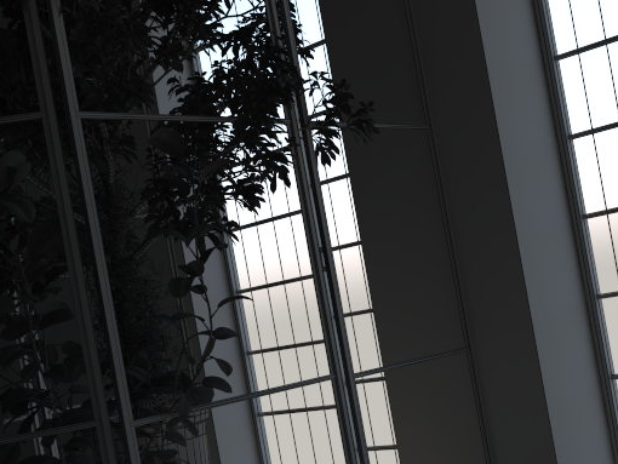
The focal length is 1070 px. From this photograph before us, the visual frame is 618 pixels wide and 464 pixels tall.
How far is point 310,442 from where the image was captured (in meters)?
6.98

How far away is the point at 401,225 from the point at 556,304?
3.00ft

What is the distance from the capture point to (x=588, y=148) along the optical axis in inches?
215

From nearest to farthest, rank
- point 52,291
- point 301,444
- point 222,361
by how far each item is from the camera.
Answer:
point 222,361
point 52,291
point 301,444

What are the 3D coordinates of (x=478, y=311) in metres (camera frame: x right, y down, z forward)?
(0.84, 0.40, 5.30)

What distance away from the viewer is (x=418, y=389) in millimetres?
5594

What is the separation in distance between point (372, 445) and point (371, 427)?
11cm

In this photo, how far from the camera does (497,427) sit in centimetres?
526

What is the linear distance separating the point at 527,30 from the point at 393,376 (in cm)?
194

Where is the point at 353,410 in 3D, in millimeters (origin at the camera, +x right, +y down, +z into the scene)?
(192, 777, 4659)

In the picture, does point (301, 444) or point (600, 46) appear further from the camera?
point (301, 444)

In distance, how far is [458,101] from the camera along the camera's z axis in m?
5.31

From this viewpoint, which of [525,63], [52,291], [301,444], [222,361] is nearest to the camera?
[222,361]

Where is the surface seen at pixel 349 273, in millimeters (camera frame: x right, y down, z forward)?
(252, 255, 6654)

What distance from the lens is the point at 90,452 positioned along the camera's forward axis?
807cm

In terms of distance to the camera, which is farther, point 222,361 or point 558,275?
point 558,275

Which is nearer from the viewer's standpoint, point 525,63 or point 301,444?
point 525,63

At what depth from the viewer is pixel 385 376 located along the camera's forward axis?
5745 mm

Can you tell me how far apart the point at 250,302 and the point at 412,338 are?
6.37ft

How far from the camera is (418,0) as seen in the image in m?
5.45

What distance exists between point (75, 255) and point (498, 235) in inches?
86.2

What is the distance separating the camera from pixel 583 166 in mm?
5478

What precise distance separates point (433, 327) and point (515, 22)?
5.28 ft
